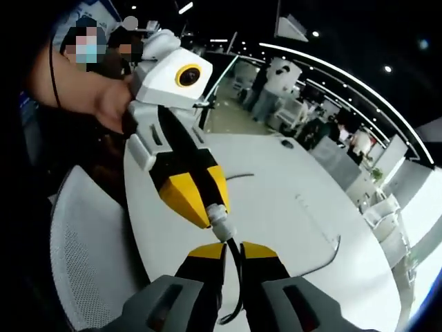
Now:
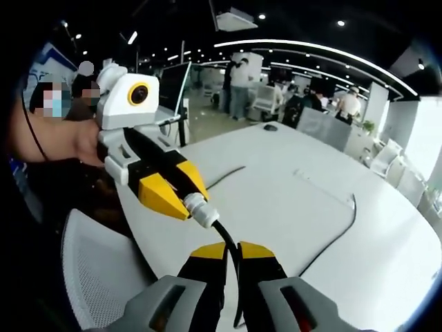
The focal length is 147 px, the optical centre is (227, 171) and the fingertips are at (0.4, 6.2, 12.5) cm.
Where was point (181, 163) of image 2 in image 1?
[211, 167]
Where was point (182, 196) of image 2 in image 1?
[206, 204]
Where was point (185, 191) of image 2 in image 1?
[210, 199]
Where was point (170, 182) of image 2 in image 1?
[198, 186]
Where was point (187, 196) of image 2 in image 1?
[211, 205]
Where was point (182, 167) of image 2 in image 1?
[212, 172]
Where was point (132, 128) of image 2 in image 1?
[168, 109]
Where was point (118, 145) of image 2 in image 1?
[149, 124]
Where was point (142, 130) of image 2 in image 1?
[177, 114]
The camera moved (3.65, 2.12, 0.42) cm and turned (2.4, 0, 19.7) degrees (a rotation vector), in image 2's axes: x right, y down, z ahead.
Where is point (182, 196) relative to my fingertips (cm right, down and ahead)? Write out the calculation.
In image 1: (206, 204)
Lens distortion: small
Corrected for the turn = (206, 204) rotated by (-2.4, 0, -19.7) degrees = (219, 216)
Parallax in x = 219 - 182 = 37 px
Pixels from centre = 219 - 227 = -8 px
Depth = (focal length * move right - pixels from centre * move ahead) / parallax = (147 * 3.65 - (-8) * 0.42) / 37 = (536.55 - (-3.36)) / 37 = 539.91 / 37 = 14.6 cm
Right of the camera ≈ -4.7 cm
Down from the camera ≈ 2.6 cm
Offset = (right, down, depth) - fingertips = (-4.7, 2.6, 14.6) - (0.4, 6.2, 12.5) = (-5.1, -3.6, 2.1) cm
Is that point where the fingertips would close? no
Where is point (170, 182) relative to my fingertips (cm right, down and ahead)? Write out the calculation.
In image 1: (198, 186)
Lens distortion: too large to triangulate
Depth by eye ≈ 14.4 cm
Right of the camera ≈ -6.0 cm
Down from the camera ≈ 1.1 cm
Offset = (right, down, depth) - fingertips = (-6.0, 1.1, 14.4) - (0.4, 6.2, 12.5) = (-6.4, -5.1, 1.9) cm
Is that point where the fingertips would close? no
